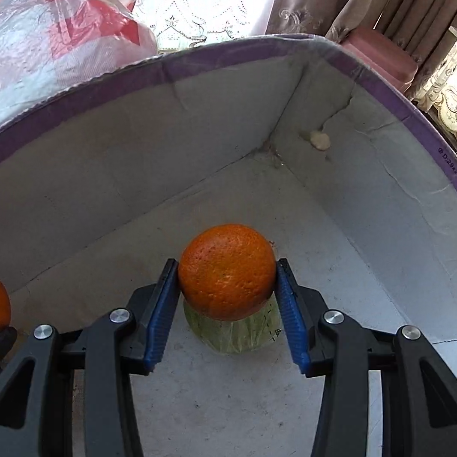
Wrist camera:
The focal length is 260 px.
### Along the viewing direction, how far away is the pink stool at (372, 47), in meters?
0.67m

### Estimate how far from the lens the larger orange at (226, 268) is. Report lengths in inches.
4in

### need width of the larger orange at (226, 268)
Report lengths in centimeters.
4cm

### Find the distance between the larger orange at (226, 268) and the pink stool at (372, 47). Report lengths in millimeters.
919mm

